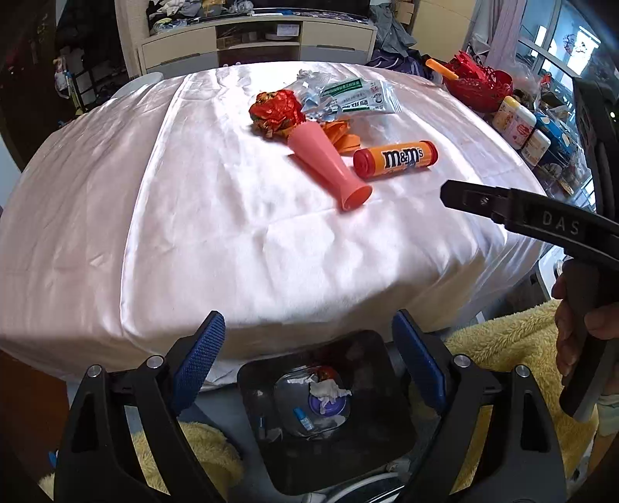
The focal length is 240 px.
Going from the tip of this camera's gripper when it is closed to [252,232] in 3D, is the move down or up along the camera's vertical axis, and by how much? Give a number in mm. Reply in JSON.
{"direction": "up", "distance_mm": 47}

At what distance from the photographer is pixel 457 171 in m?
0.244

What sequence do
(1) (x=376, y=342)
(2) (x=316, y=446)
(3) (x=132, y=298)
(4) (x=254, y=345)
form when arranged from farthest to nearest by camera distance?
(2) (x=316, y=446), (1) (x=376, y=342), (4) (x=254, y=345), (3) (x=132, y=298)

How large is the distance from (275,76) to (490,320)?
565mm

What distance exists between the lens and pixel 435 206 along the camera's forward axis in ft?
0.677

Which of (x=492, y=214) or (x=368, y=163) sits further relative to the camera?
(x=368, y=163)

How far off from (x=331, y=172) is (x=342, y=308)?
0.348ft

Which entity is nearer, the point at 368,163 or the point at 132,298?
the point at 132,298

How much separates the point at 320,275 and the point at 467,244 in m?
0.142

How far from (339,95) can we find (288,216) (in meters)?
0.169

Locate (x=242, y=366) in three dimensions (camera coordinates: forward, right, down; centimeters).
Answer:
(25.5, -8.1, 14.1)

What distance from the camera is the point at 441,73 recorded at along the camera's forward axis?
0.392m

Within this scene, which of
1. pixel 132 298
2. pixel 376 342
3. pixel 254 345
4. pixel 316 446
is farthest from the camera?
pixel 316 446

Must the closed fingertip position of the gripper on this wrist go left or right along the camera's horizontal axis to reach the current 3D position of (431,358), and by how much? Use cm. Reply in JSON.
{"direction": "right", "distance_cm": 4.5}

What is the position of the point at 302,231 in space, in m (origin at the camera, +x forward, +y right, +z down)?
(0.175, -0.006, -0.013)

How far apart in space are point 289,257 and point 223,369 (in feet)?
0.625

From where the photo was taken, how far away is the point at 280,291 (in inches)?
5.93

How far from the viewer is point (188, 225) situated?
6.58 inches

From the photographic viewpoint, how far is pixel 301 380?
432mm

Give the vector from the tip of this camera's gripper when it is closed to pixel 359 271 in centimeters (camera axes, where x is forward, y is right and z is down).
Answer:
(3.3, 3.5, -2.0)

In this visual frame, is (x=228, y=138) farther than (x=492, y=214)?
Yes

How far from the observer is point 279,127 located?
0.218 metres

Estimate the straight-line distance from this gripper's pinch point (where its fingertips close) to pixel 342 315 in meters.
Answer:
0.054

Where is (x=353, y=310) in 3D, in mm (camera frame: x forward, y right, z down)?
(173, 32, 46)

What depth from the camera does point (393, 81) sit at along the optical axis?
1.338 feet

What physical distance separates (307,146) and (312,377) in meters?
0.424

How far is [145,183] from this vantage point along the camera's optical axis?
0.184 meters
